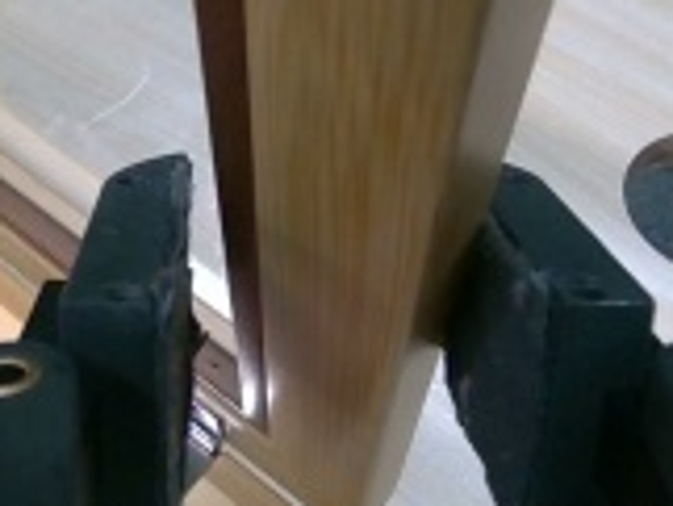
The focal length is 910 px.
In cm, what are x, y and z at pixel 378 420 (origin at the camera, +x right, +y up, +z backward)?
(0.4, -1.7, -9.8)

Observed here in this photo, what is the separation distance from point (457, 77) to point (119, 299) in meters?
0.031

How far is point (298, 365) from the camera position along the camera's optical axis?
9.9cm

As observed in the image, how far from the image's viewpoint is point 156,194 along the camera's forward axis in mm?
87

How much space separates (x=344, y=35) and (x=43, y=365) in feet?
0.108

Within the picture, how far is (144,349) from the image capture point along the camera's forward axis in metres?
0.072

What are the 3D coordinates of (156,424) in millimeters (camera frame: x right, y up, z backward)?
(-15, -14, -74)

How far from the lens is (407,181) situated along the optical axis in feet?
0.233

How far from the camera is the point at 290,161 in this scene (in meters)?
0.076

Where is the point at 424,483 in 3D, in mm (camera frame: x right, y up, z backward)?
(21, -57, -237)

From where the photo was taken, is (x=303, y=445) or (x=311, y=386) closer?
(x=311, y=386)

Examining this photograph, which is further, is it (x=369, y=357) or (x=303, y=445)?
(x=303, y=445)

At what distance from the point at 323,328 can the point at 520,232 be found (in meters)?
0.021

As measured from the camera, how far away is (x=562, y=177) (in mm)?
281

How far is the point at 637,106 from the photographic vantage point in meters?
0.294

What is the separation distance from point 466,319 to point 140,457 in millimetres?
35

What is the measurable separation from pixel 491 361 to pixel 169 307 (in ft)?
0.102

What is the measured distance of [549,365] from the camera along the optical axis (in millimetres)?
76

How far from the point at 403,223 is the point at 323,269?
0.012 m

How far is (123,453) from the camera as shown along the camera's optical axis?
0.074 metres
